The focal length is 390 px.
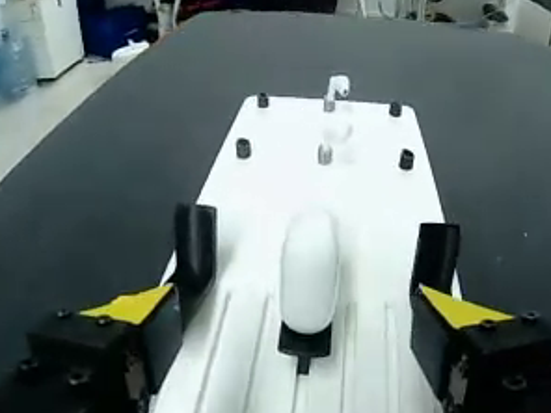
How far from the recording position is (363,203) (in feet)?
0.817

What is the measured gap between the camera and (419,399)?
15.1 centimetres

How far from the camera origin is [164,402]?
153mm

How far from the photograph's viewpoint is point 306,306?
150mm

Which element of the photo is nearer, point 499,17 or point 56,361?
point 56,361

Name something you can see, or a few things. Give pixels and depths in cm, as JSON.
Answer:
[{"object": "earbud case", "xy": [309, 268], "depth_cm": 15.2}]

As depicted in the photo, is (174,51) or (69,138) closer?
(69,138)

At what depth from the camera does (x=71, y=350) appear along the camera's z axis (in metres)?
0.070

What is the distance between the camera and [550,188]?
0.262m

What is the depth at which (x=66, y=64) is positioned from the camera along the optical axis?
2382mm

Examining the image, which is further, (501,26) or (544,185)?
(501,26)

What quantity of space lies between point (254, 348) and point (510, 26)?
3.358 meters

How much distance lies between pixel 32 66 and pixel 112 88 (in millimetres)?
2475

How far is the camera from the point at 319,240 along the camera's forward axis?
0.155 meters

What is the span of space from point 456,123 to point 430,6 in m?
2.577

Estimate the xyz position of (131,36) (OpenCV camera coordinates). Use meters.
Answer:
(-1.059, -1.181, 2.494)

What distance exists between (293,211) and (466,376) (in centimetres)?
17.8

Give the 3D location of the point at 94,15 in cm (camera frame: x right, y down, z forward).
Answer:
(-141.8, -138.9, 250.7)
